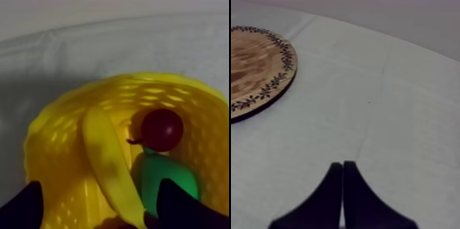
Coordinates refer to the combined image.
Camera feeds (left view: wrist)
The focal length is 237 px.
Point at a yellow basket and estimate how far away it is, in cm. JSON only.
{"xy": [55, 158], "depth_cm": 23.3}
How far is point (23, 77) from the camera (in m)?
0.33
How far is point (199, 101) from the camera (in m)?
0.22
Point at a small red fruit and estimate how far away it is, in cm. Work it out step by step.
Position in the image: (162, 129)
Edges: (141, 123), (181, 136)
Apparent size = sqrt((181 - 141)^2 + (136 - 123)^2) = 42 px
True size: about 5.1 cm
Distance from the camera = focal length * true size / apparent size = 237 * 5.1 / 42 = 28.8 cm
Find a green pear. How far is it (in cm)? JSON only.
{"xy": [167, 167], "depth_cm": 25.4}
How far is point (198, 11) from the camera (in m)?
0.30
